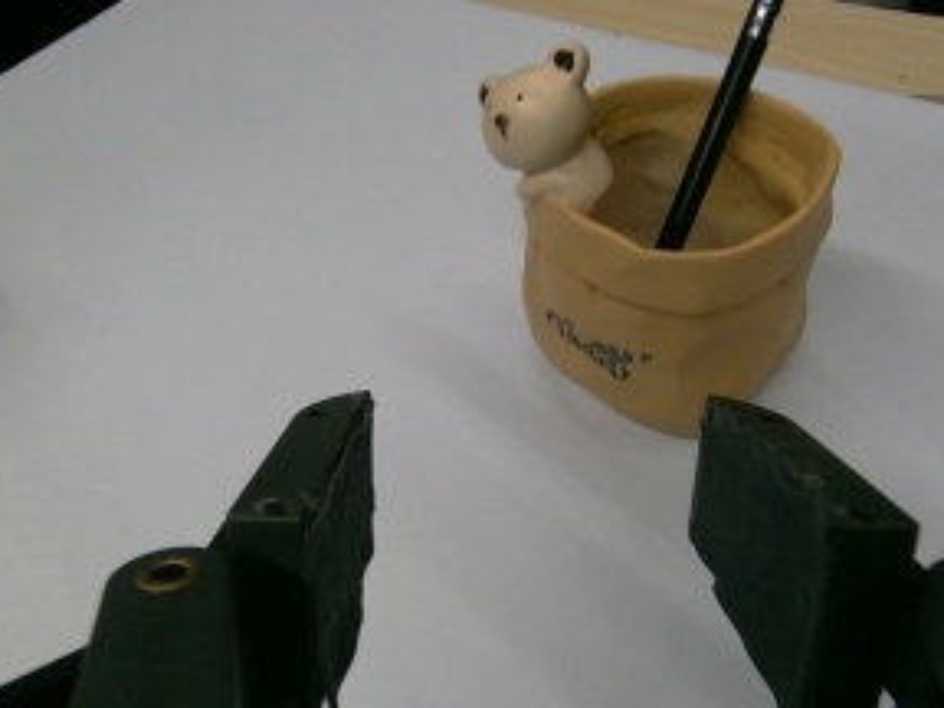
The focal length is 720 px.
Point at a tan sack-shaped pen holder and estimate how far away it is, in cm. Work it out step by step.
Location: (667, 326)
Edge pixels: (528, 213), (804, 286)
Apparent size = √((804 - 528)² + (286 - 213)²) = 285 px
Real size ≈ 7.3 cm
Distance from the camera = focal length × real size / apparent size = 720 × 7.3 / 285 = 18.4 cm
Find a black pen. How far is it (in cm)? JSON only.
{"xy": [742, 67], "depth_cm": 18.1}
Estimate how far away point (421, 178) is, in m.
0.328
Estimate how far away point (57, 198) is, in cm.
39.7
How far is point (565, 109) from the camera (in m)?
0.167
